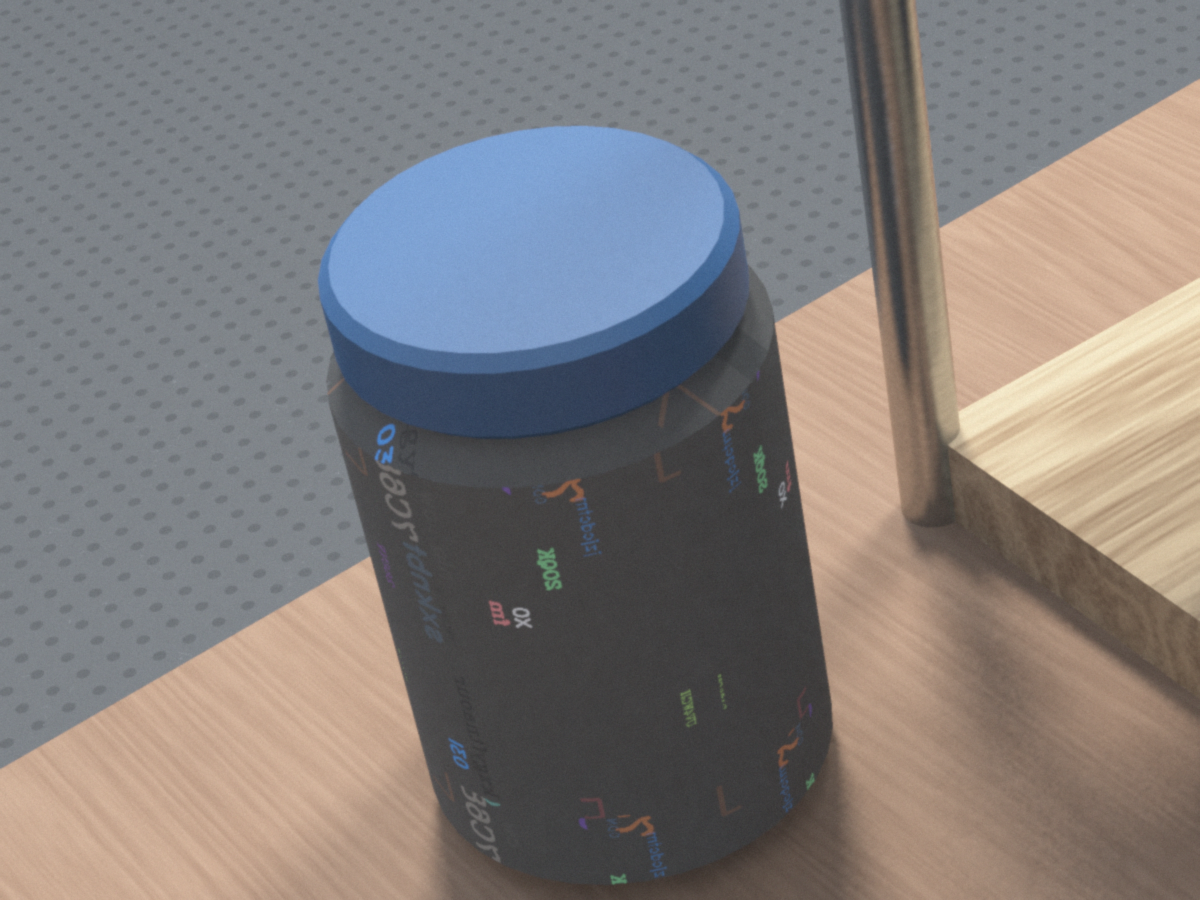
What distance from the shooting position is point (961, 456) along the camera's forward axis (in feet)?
1.64

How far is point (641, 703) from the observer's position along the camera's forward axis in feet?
1.40

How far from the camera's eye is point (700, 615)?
1.380ft

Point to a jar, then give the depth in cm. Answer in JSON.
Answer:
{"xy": [580, 500], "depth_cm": 40.2}

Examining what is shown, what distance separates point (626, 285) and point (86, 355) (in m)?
1.38

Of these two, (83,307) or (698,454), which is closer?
(698,454)

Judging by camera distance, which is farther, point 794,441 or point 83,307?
point 83,307

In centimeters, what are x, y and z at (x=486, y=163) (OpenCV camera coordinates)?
(-1.7, -4.3, 43.1)

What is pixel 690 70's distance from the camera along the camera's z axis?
1.90 m

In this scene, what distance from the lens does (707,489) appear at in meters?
0.41

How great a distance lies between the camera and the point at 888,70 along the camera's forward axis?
17.96 inches

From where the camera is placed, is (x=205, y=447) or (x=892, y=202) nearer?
(x=892, y=202)

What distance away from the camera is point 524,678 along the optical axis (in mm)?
423

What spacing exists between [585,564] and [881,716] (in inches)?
3.50

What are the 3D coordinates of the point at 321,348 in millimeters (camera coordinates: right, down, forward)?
(-166, -61, 1706)

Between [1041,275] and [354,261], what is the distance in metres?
0.20

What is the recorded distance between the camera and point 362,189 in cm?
184.2

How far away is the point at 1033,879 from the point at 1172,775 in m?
0.03
